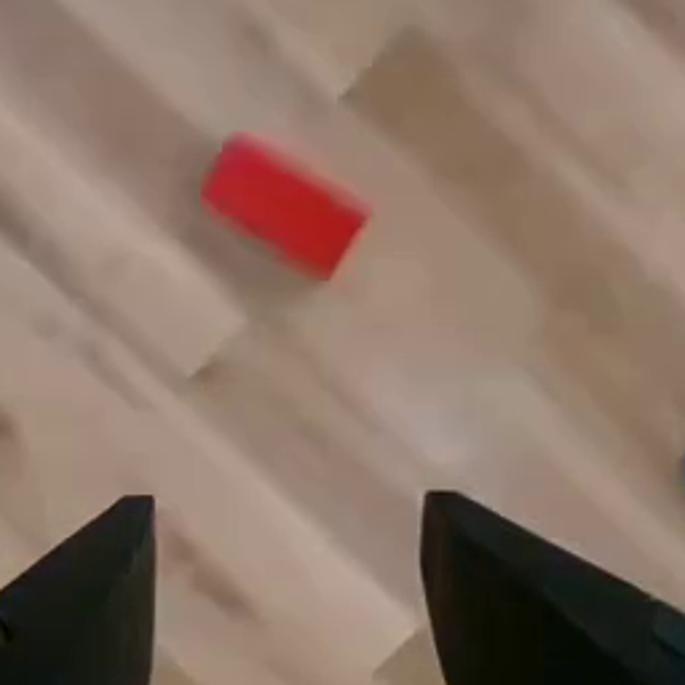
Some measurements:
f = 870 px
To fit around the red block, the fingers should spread 0.033 m.
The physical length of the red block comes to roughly 0.063 m.
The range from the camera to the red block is 0.337 m.
